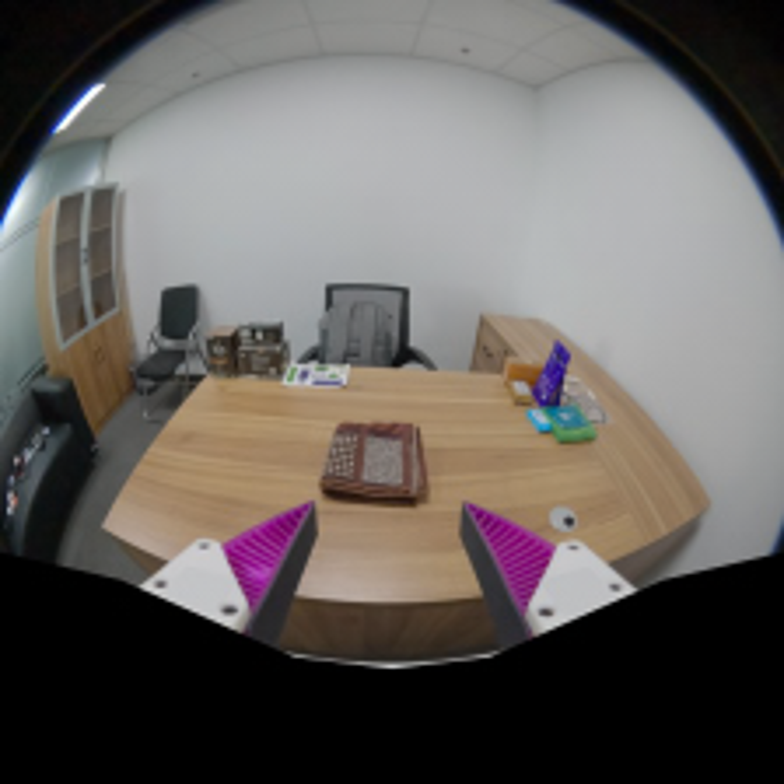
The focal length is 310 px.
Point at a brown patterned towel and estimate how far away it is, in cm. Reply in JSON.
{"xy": [376, 460], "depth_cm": 57.2}
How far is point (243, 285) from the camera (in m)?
1.80
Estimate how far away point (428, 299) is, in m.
1.98
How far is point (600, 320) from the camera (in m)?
1.23
